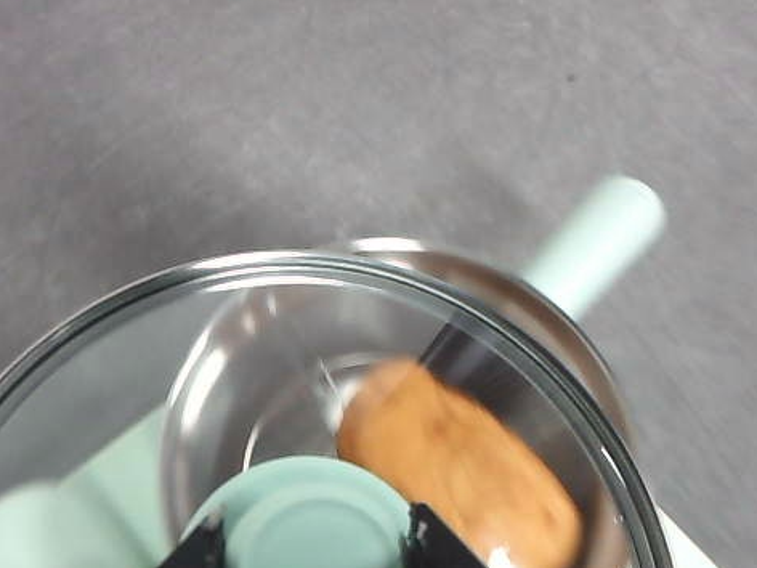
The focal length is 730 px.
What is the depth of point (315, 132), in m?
0.450
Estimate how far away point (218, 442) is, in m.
0.195
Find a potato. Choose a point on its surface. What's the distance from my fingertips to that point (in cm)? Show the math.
Where the fingertips would meet: at (322, 535), depth ≈ 12.3 cm
Potato: at (462, 475), depth ≈ 17.6 cm
Ahead = object depth − fingertip depth = 17.6 − 12.3 = 5.3 cm
Right of the fingertips ≈ 3.4 cm
Down from the fingertips ≈ -0.2 cm
Total distance = √(ahead² + right² + down²) = √(5.3² + 3.4² + (-0.2)²) = 6.3 cm
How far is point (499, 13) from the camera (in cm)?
48.8
